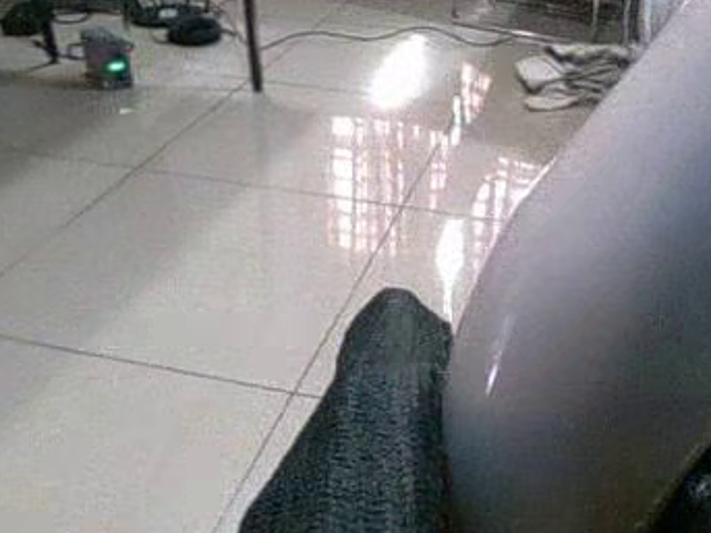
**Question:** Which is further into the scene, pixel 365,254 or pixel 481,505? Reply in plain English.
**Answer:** Pixel 365,254, it's more distant.

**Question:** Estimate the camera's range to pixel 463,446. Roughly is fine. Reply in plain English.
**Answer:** I'd estimate 7 centimetres.

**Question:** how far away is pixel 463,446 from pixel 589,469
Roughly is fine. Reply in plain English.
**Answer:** ~1 centimetre

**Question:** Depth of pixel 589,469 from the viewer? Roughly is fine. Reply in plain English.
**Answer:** I'd estimate 6 centimetres.

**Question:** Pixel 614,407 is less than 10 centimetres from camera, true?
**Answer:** yes

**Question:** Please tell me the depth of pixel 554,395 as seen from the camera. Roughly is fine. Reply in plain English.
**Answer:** I'd say 6 centimetres.

